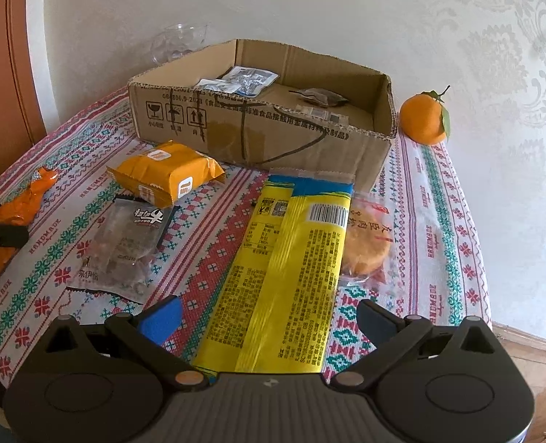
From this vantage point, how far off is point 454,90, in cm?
35.8
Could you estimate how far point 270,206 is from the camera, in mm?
188
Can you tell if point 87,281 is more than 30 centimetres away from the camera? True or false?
False.
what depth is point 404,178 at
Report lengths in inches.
11.4
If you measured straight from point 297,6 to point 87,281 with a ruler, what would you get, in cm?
48.8
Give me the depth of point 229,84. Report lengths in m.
0.328
